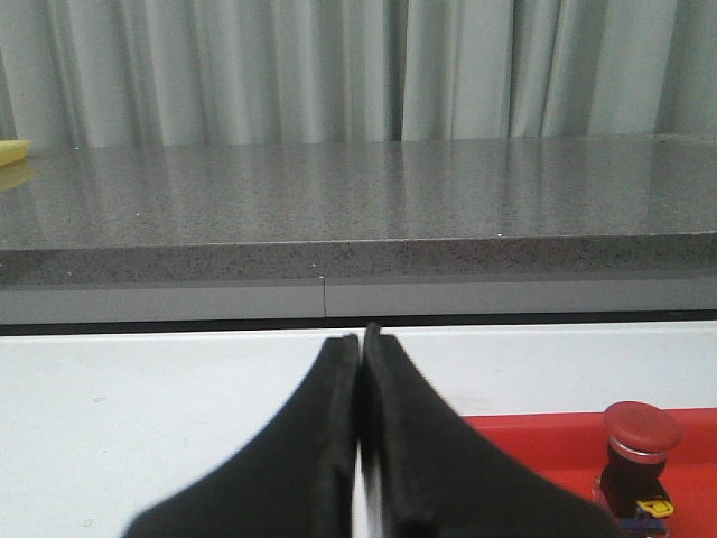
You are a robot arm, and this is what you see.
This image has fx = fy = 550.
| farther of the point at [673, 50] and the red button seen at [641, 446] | the point at [673, 50] |
